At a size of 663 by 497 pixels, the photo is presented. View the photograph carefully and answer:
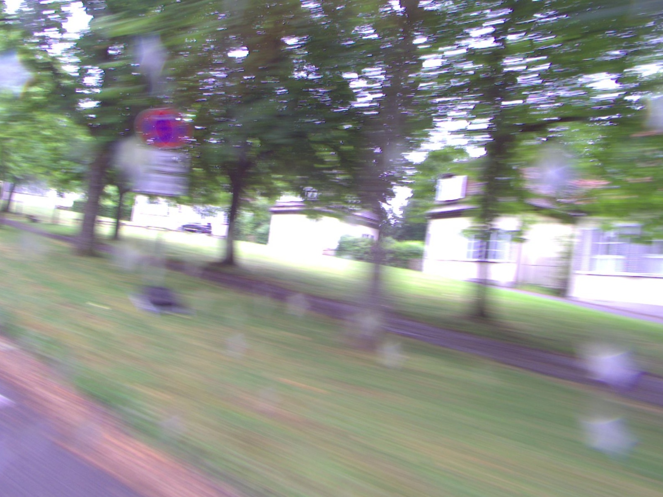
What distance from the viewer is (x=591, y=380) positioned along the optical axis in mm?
5602

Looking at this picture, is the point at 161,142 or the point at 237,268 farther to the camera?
the point at 237,268

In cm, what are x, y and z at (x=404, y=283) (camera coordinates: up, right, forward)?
(-131, 285, 1617)

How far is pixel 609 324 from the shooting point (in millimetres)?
10511

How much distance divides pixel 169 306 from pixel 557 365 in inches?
229

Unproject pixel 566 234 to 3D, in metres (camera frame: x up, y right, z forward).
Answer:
(0.61, 10.73, 19.30)

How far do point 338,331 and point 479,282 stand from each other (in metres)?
4.67

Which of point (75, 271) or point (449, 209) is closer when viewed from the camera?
point (75, 271)

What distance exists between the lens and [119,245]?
1857 centimetres

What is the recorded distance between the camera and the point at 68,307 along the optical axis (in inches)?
222

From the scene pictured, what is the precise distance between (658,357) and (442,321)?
368 centimetres

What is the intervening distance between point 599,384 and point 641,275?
41.9 feet

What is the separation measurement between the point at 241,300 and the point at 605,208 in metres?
10.2

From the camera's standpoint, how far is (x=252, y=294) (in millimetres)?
8902

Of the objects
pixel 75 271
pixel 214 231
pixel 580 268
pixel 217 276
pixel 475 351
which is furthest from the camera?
pixel 214 231

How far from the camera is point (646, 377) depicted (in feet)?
20.8

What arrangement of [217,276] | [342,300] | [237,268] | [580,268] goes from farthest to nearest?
1. [580,268]
2. [237,268]
3. [217,276]
4. [342,300]

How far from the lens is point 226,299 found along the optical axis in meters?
7.54

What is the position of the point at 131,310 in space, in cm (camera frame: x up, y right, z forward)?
(-87, -291, 579)

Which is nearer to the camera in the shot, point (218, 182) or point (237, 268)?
point (237, 268)

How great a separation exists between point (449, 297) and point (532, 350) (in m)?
5.74

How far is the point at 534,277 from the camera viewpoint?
22.0m

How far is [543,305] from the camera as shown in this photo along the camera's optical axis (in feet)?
42.0
